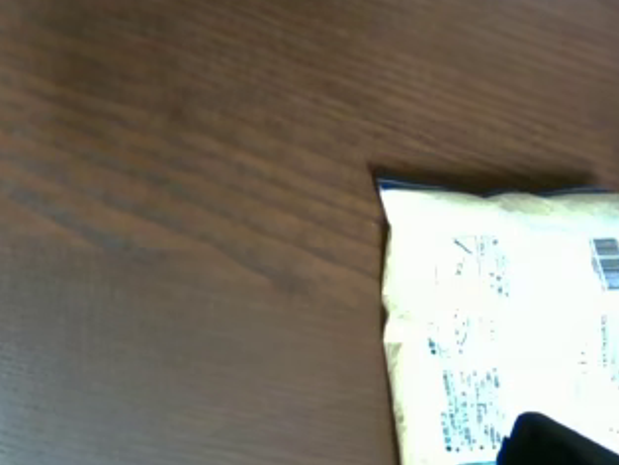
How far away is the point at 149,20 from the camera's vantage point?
0.292 meters

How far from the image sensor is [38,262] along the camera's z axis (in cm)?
27.4

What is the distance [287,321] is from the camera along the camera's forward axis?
320mm

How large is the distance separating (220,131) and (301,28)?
0.219 feet

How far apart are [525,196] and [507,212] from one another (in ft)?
0.054

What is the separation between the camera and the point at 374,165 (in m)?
0.337

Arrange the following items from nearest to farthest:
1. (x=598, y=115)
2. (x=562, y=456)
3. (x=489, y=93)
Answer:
(x=562, y=456) → (x=489, y=93) → (x=598, y=115)

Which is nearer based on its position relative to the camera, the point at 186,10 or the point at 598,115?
the point at 186,10

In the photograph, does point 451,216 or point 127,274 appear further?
point 451,216

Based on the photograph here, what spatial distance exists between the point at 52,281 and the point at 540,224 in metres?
0.228

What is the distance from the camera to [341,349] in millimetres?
330

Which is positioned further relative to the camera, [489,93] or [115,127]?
[489,93]

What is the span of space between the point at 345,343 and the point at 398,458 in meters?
0.067

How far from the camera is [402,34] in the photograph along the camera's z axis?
343mm

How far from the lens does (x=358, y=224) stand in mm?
334

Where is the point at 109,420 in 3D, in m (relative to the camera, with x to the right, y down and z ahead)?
(-0.092, 0.087, 0.287)

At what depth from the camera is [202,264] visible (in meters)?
0.303

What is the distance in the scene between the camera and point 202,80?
0.993ft

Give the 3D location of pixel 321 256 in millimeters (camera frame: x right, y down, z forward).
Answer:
(4, 12, 326)

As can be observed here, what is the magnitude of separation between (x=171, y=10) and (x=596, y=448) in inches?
10.47

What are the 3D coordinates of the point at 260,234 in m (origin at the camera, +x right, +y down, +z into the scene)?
(-0.025, 0.001, 0.314)

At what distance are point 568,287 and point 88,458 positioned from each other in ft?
0.776

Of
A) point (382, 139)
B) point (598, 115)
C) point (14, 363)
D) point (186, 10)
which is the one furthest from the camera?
point (598, 115)
